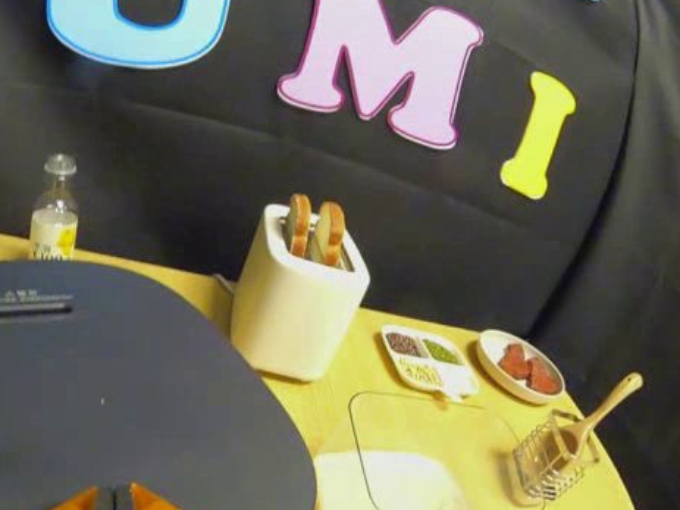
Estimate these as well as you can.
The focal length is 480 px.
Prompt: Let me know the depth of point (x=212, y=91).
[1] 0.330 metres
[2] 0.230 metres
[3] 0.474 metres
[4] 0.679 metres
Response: 4

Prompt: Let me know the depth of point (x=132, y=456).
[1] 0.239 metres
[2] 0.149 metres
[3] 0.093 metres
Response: 2

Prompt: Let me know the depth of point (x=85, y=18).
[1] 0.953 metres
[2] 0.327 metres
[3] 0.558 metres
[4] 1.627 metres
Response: 3

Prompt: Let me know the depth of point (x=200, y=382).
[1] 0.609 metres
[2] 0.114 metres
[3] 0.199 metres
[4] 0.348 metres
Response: 3

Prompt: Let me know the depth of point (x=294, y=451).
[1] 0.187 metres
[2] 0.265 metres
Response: 1

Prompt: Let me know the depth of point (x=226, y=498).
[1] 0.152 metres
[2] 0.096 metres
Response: 1

